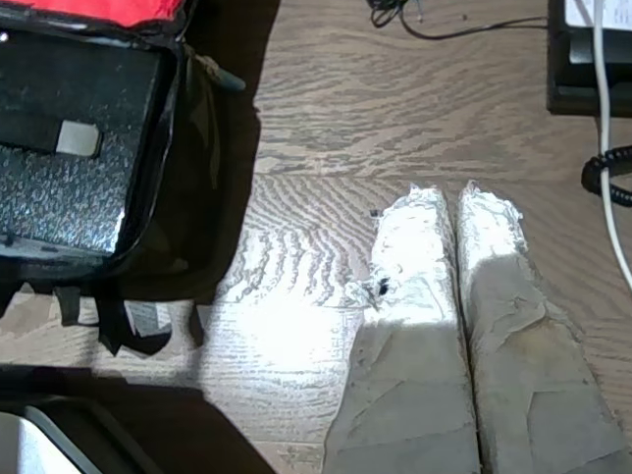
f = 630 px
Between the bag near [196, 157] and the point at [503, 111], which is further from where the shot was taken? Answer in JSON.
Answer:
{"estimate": "point at [503, 111]"}
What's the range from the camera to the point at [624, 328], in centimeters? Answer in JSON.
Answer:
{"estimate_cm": 59.8}
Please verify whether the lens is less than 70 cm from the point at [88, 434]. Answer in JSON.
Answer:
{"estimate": true}
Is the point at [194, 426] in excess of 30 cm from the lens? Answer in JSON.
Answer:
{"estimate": true}
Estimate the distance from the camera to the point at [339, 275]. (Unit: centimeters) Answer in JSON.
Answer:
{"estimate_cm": 64.4}
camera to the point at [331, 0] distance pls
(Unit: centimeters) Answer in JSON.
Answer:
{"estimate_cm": 68.7}
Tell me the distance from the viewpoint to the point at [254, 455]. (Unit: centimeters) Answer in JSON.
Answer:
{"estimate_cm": 63.0}
